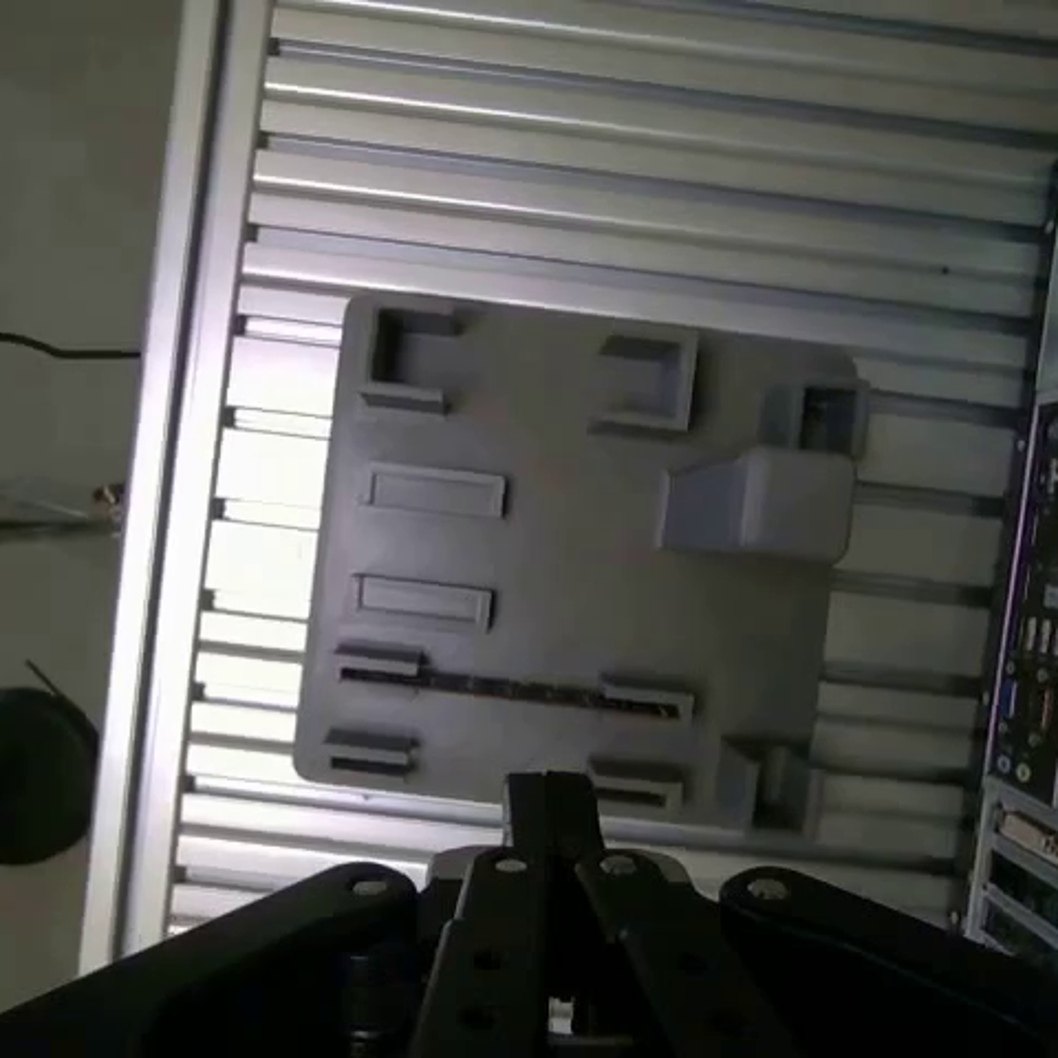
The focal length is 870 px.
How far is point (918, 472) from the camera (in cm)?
37.1
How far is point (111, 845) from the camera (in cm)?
37.1
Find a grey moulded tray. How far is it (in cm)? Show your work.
Location: (589, 512)
Opposite edges: (323, 533), (826, 593)
Span in pixels = √((826 − 323)² + (593 − 533)²) = 507 px
Physical span ≈ 21.4 cm
Distance = focal length × physical span / span in pixels = 870 × 21.4 / 507 = 36.7 cm
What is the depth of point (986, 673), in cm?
36.8
